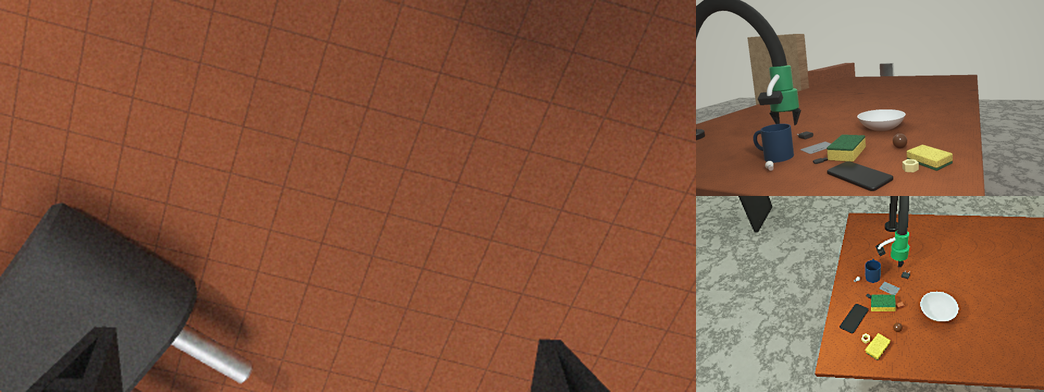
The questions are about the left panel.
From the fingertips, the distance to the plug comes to 0.058 meters.
